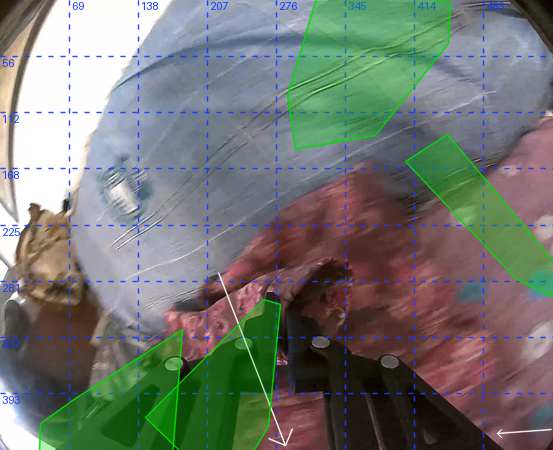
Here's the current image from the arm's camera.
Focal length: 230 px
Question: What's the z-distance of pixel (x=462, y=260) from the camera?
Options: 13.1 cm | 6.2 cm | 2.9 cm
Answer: 13.1 cm

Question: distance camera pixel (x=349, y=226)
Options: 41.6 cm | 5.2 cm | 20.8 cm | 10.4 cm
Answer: 20.8 cm

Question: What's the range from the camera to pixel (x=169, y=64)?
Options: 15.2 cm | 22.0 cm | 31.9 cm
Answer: 22.0 cm

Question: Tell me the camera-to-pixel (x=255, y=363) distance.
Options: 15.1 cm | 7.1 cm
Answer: 7.1 cm

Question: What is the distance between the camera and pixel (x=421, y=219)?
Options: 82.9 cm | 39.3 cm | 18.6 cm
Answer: 18.6 cm

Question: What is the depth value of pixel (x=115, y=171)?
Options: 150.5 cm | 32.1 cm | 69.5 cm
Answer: 32.1 cm

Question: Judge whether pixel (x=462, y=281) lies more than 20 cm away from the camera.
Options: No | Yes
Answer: No

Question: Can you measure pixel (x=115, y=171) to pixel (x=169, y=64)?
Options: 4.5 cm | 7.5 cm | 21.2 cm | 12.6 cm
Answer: 21.2 cm

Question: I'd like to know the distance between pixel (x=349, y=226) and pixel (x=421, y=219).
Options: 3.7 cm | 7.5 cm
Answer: 7.5 cm

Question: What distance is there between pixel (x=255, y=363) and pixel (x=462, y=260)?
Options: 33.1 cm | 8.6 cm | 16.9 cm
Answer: 16.9 cm

